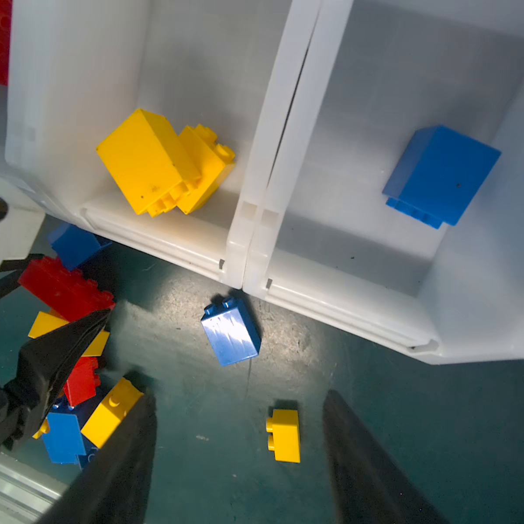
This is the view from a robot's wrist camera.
<question>If you listed the objects in the order a Hebrew reader scans a line, which comes last, the yellow lego at (281, 424) or the blue lego at (445, 164)? Return JSON.</question>
<answer>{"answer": "the yellow lego"}</answer>
<question>If the camera may only move in a straight line, which of the yellow lego at (281, 424) or the blue lego at (445, 164) is the shorter trip to bump? Return JSON.</question>
<answer>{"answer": "the blue lego"}</answer>
<question>A crop window is centered on the blue lego at (445, 164). To re-center it on the yellow lego at (281, 424), which way should it slide, left or right? Return JSON.</question>
<answer>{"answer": "left"}</answer>
<question>To slide the yellow brick at (142, 153) to the nearest side edge of the photo, which way should it move, left or right? Return JSON.</question>
<answer>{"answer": "left"}</answer>
<question>If someone viewed this photo upside down, would the yellow lego at (281, 424) look lower than the blue lego at (445, 164) to them? Return JSON.</question>
<answer>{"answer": "no"}</answer>
